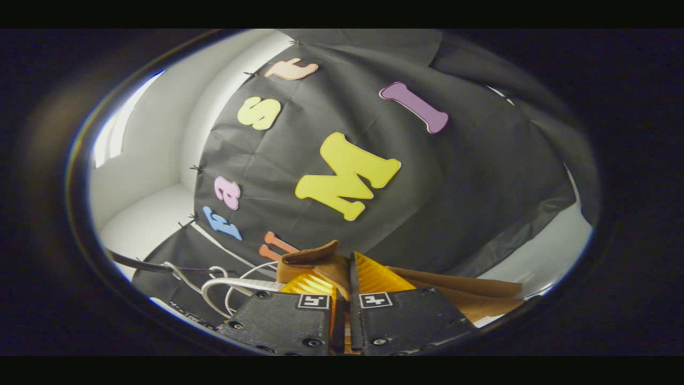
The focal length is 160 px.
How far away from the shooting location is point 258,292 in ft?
0.223

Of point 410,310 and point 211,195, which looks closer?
point 410,310

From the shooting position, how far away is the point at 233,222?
2.293ft

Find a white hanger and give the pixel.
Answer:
[232, 282]

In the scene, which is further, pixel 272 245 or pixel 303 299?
pixel 272 245

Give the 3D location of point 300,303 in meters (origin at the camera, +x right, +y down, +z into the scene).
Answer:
(-0.022, 0.057, 0.065)

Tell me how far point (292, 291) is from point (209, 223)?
0.974 m

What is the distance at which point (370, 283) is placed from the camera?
3.69 inches

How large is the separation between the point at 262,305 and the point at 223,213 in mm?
861

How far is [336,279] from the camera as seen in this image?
0.097m

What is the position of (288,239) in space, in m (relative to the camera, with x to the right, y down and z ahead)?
(-0.262, 0.189, 0.740)

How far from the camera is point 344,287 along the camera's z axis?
0.291 ft

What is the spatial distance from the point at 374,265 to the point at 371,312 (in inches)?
2.32

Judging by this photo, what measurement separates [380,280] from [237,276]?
105.3cm

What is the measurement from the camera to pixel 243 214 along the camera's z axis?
2.248 feet

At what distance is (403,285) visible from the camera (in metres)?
0.086

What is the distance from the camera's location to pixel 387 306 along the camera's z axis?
2.43 inches

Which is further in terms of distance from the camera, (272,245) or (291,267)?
(272,245)
